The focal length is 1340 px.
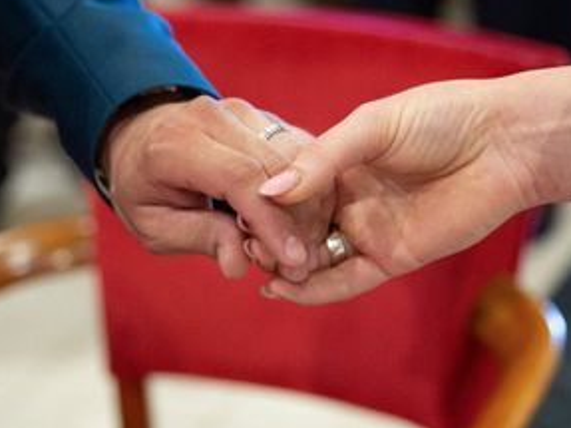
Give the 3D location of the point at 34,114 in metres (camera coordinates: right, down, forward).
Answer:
(-0.20, -0.08, 1.04)

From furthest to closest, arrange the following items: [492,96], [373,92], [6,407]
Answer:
1. [6,407]
2. [373,92]
3. [492,96]

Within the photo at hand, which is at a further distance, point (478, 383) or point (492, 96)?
point (478, 383)

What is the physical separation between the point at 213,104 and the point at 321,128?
0.28 m

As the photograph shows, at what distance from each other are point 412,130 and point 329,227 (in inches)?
4.5

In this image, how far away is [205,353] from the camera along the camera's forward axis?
4.59 feet

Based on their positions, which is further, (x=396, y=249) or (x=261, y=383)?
(x=261, y=383)

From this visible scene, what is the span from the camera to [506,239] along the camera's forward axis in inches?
49.0

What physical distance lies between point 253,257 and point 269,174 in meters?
0.07

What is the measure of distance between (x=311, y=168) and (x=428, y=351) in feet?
1.34

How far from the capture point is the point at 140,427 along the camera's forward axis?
1494 millimetres

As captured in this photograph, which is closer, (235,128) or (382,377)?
(235,128)

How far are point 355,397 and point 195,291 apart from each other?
0.64 ft

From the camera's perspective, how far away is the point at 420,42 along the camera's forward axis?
1.21m

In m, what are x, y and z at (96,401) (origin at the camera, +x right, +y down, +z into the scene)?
(-0.35, 0.35, 2.51)

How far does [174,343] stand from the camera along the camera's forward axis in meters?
1.41

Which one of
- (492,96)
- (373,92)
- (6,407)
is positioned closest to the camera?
(492,96)

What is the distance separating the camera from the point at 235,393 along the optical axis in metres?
2.48

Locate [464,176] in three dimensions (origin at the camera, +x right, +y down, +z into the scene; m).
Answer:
(0.12, -0.03, 0.94)

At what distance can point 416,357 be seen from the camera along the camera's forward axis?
1287mm

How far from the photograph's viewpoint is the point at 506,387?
44.8 inches

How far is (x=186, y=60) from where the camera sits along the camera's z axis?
989mm

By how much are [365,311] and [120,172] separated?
0.40m
